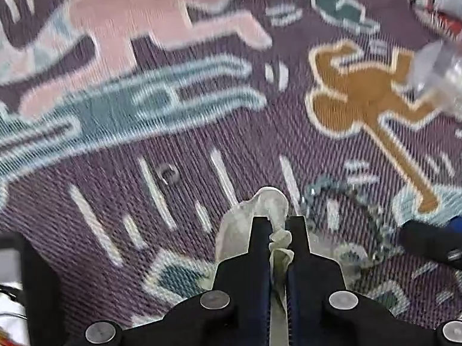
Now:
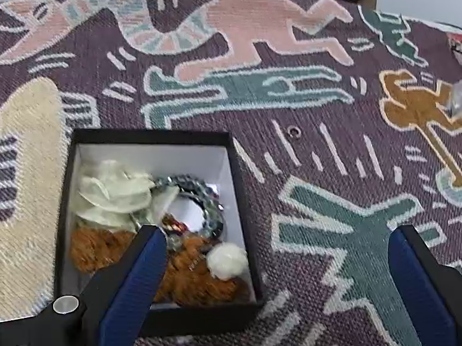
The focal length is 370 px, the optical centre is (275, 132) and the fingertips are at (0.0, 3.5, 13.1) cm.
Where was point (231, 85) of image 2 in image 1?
[88, 112]
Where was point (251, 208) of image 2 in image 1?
[104, 309]
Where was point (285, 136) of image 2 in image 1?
[155, 183]
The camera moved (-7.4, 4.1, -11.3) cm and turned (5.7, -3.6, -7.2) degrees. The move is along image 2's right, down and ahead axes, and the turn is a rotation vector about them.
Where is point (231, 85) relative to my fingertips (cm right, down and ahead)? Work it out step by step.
Same point in image 1: (88, 112)
Lens distortion: too large to triangulate
Depth by eye ≈ 36.5 cm
Right of the camera = (x - centre x) * depth / focal length = (231 - 275) * 36.5 / 370 = -4.3 cm
Down from the camera = (y - centre y) * depth / focal length = (85 - 132) * 36.5 / 370 = -4.6 cm
Offset = (right, down, depth) - fingertips = (-4.3, -4.6, 36.5) - (0.0, 3.5, 13.1) = (-4.3, -8.1, 23.4) cm
Between the fingers? no
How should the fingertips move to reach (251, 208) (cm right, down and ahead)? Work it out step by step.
Same point in image 1: (104, 309)
Lens distortion: too large to triangulate
Depth by eye ≈ 27.2 cm
Right of the camera = (x - centre x) * depth / focal length = (251 - 275) * 27.2 / 370 = -1.8 cm
Down from the camera = (y - centre y) * depth / focal length = (208 - 132) * 27.2 / 370 = 5.6 cm
Offset = (right, down, depth) - fingertips = (-1.8, 5.6, 27.2) - (0.0, 3.5, 13.1) = (-1.8, 2.1, 14.1) cm
Between the fingers? no
